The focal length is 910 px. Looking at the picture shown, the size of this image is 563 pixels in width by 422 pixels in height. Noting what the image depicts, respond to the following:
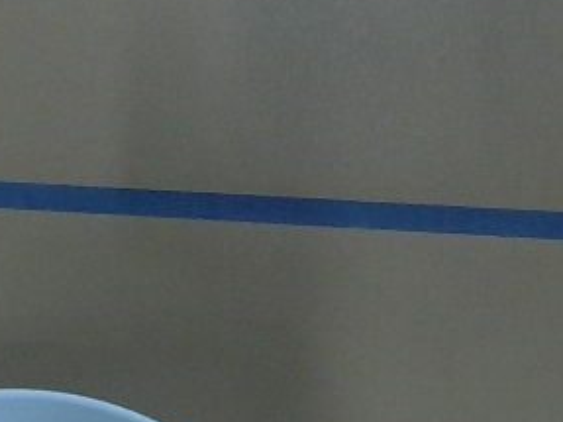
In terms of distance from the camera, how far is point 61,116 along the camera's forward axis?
0.337 metres

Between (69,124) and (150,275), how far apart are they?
63 millimetres

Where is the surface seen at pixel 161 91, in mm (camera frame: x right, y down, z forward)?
(-44, -44, 335)

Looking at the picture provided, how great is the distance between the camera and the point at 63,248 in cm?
33.3

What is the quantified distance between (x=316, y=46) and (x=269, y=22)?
0.019m

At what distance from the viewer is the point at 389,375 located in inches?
12.70

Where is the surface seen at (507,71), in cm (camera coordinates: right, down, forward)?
(8.1, -5.0, 32.7)

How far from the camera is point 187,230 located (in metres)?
0.331

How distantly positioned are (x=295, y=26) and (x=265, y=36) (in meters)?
0.011

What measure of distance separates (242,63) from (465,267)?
0.360ft

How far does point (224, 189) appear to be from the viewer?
33.1 cm

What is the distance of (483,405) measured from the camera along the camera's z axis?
0.319 metres

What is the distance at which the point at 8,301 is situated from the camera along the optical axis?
33.4cm

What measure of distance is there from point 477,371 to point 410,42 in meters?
0.121

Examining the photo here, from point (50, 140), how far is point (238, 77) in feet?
0.240

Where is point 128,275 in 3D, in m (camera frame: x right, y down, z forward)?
(-0.056, 0.024, 0.331)

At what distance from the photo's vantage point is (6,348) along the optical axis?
0.333 metres

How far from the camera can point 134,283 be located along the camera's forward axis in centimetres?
33.1
